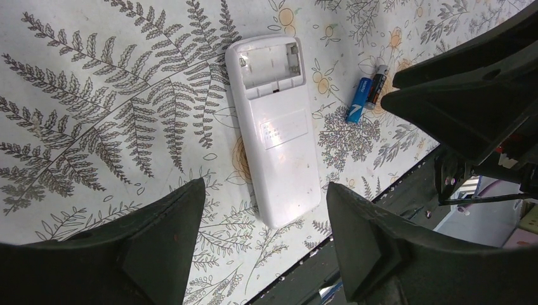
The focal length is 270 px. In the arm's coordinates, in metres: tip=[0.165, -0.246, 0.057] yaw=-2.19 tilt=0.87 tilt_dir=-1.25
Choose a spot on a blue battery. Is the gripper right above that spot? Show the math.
Blue battery: at (365, 84)
Spot straight below the gripper: (227, 170)
Gap right in the picture ≈ 0.129 m
Gap up in the picture ≈ 0.061 m
Picture right, in the arm's axes = (cos(yaw), sin(yaw)) = (cos(-2.19), sin(-2.19)) = (-0.580, -0.814)
Picture up, in the arm's axes = (-sin(yaw), cos(yaw)) = (0.814, -0.580)
Move = gap right · picture right + gap up · picture up = 0.129 · (-0.580, -0.814) + 0.061 · (0.814, -0.580) = (-0.025, -0.140) m
Target = tip + move = (0.165, -0.246) + (-0.025, -0.140) = (0.140, -0.386) m
Distance to move = √((-0.025)² + (-0.140)²) = 0.142 m
Lined up (within 0.02 m)? 0.142 ≥ 0.02, so no
